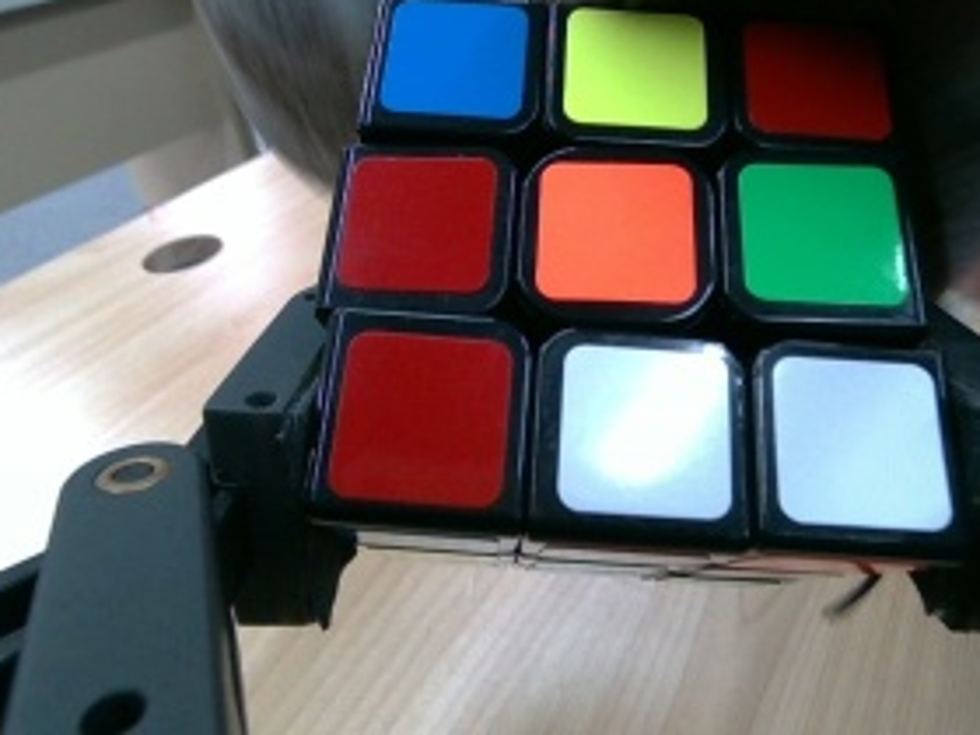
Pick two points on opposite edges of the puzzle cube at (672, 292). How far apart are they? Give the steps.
Physical size: about 6.5 cm
Edge pixels: (324, 266), (921, 311)
Apparent size = sqrt((921 - 324)^2 + (311 - 266)^2) = 599 px
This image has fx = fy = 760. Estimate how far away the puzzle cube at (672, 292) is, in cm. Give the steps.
Distance = focal length * physical size / apparent size = 760 * 6.5 / 599 = 8.2 cm
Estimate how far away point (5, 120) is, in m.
1.452
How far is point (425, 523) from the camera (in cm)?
7.5
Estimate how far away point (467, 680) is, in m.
0.218
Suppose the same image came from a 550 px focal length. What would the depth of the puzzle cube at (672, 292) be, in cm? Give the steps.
Distance = focal length * physical size / apparent size = 550 * 6.5 / 599 = 6.0 cm
